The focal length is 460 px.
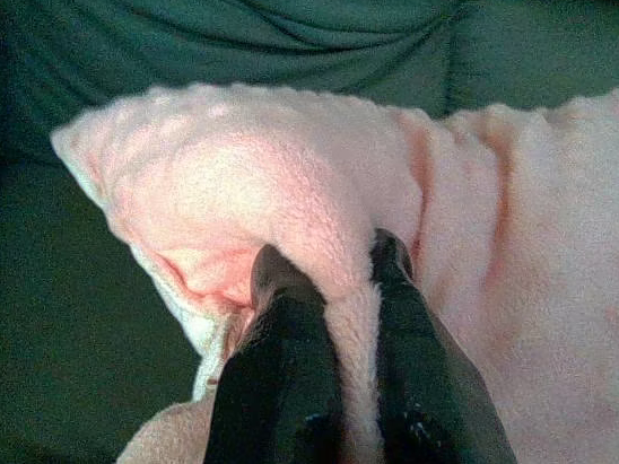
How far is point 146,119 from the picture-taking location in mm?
139

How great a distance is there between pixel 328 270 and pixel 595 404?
0.193 feet

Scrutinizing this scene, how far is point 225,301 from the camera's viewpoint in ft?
0.41

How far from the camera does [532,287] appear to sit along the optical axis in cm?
9.9

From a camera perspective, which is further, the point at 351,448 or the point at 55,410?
the point at 55,410

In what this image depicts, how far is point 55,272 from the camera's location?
321 mm

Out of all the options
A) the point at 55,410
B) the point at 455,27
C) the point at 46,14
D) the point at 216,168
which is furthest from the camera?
the point at 455,27

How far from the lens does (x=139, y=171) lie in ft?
0.38

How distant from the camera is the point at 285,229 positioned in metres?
0.07

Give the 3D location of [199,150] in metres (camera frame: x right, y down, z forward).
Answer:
(-0.022, -0.016, 0.093)

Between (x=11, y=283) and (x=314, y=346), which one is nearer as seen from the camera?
(x=314, y=346)

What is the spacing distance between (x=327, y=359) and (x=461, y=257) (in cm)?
5.5

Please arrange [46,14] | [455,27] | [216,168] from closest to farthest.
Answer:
[216,168]
[46,14]
[455,27]

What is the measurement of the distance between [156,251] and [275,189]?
0.06 m

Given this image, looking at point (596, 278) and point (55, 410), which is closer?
point (596, 278)

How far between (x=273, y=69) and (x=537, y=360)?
37.9 cm

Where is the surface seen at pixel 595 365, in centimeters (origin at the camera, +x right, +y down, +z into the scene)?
(5.5, 2.5, 8.8)

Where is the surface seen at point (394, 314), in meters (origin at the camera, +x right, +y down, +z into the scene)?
(0.012, 0.012, 0.066)

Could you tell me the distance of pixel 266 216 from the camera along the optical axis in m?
0.08

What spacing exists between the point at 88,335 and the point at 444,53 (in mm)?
476

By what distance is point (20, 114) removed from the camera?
1.238 ft

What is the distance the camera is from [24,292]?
307 millimetres

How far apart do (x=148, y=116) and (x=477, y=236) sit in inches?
3.99
